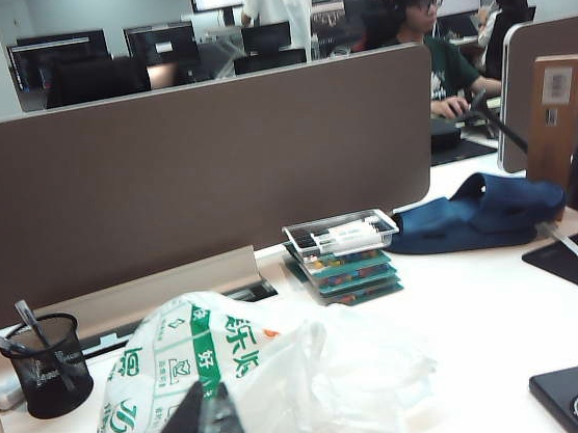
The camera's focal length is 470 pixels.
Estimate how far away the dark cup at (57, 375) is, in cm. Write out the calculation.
Real span ≈ 10.6 cm
Edges: (38, 334), (73, 409)
Apparent span = √((73 − 38)² + (409 − 334)²) = 83 px
Distance = focal length × real span ÷ apparent span = 470 × 10.6 ÷ 83 = 60.0 cm
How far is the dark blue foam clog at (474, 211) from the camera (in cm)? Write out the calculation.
Real span ≈ 13.1 cm
Edges: (471, 176), (479, 248)
Apparent span = √((479 − 471)² + (248 − 176)²) = 72 px
Distance = focal length × real span ÷ apparent span = 470 × 13.1 ÷ 72 = 85.5 cm
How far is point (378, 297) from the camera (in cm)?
72.8
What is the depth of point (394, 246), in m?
0.846
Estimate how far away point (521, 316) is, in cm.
63.9
